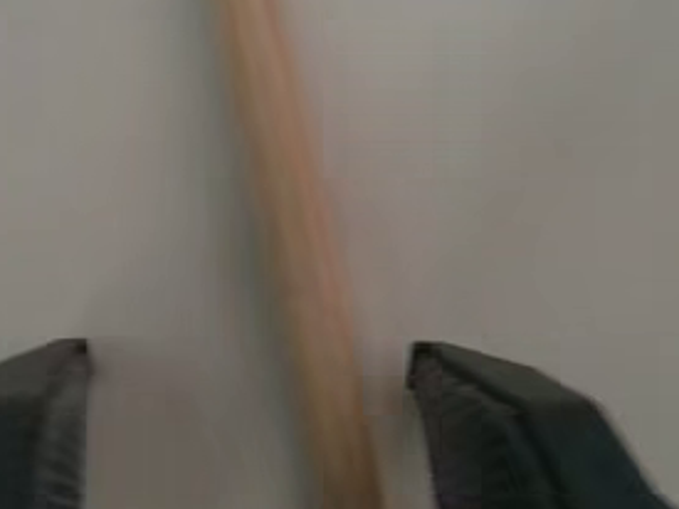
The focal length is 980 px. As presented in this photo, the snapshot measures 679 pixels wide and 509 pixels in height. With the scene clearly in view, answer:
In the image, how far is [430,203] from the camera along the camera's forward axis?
112 millimetres

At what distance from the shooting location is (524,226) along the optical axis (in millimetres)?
113

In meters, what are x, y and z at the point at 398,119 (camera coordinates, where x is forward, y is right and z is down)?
(0.114, 0.006, -0.015)

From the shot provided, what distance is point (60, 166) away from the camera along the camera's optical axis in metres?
0.10

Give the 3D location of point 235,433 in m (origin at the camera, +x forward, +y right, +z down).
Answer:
(0.101, -0.011, 0.019)

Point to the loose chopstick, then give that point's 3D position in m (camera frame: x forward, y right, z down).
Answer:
(312, 324), at (0.103, -0.003, 0.007)

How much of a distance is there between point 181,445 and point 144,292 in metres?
0.02

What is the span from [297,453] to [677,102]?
6.2cm

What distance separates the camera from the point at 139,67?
0.11 metres

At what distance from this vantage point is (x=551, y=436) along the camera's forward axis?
0.257ft

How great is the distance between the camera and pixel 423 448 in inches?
4.13

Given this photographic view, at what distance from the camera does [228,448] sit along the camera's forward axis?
100 millimetres

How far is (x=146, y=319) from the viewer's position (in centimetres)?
10.2

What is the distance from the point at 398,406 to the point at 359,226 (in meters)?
0.02
